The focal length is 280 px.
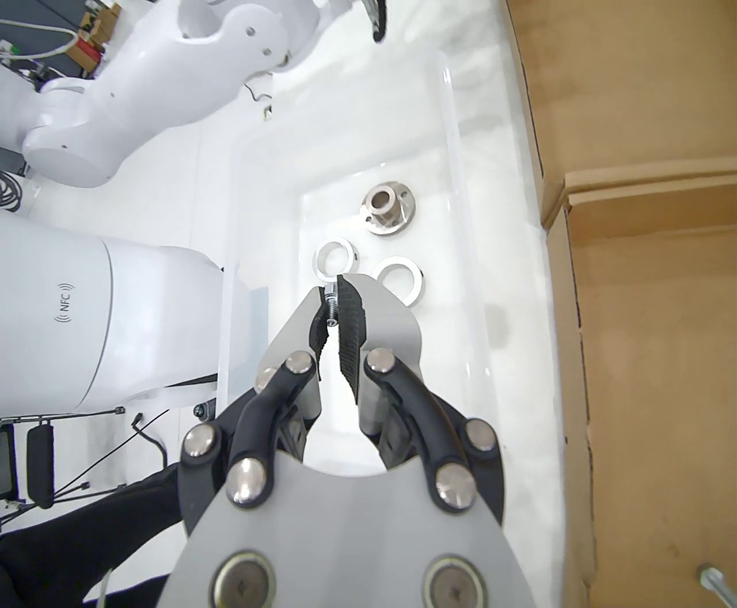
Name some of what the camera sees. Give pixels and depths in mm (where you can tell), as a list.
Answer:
- small threaded bolt (330, 301)
- metal flange (388, 208): 257 mm

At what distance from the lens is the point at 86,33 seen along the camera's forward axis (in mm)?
2522

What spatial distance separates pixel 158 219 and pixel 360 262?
2107 millimetres

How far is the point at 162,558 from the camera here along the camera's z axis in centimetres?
137.3

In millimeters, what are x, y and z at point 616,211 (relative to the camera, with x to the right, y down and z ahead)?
(163, -50, 159)

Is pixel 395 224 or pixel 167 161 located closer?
pixel 395 224

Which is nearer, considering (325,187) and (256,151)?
(256,151)

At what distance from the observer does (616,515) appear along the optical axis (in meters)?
0.164

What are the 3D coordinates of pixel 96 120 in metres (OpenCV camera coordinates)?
(-0.285, -0.191, 0.288)

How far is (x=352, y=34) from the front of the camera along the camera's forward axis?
35.5 centimetres

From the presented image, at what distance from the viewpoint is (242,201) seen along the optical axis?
0.832 feet

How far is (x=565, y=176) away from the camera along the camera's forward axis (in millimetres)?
155

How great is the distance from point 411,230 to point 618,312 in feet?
0.576

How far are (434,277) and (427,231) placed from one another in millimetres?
46

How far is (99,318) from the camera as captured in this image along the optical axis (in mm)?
275

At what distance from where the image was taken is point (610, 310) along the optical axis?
7.42 inches

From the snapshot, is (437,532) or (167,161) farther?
(167,161)

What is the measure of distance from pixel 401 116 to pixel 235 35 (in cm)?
15.4
